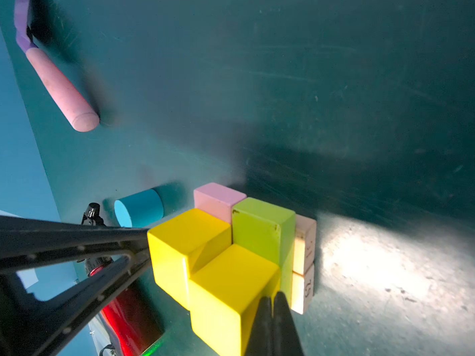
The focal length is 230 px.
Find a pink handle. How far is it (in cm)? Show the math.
Location: (71, 103)
Endpoints: (30, 48), (91, 129)
Span in pixels = sqrt((91 - 30)^2 + (129 - 48)^2) = 101 px
Actual span ≈ 10.7 cm
Distance = focal length * actual span / span in pixels = 230 * 10.7 / 101 = 24.4 cm
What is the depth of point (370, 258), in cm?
11.0
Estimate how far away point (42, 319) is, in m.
0.097
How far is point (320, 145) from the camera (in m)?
0.111
